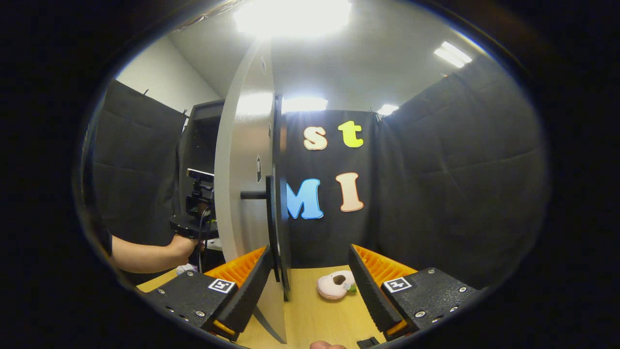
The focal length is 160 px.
Question: Based on this photo, what's the distance between the pale pink round coaster at (334, 286) and the spot at pixel (315, 279)? In inches, please.
Answer: 9.0 inches

Question: How far is it from the spot at pixel (327, 268) over to the spot at pixel (424, 240)? In inches, please.
Answer: 23.5 inches

Question: In this picture, how far from the camera is the spot at pixel (433, 216)? In inches, please.
Answer: 25.5 inches

Question: Who is nearer to the camera, the pale pink round coaster at (334, 286) or the spot at pixel (357, 190)?
Answer: The pale pink round coaster at (334, 286)

Question: How far off is the spot at pixel (365, 131) from the spot at pixel (433, 216)? In inches, please.
Answer: 39.1 inches

Question: How far is the spot at pixel (342, 181) located from the spot at pixel (357, 190)? In inches, please.
Answer: 5.3 inches

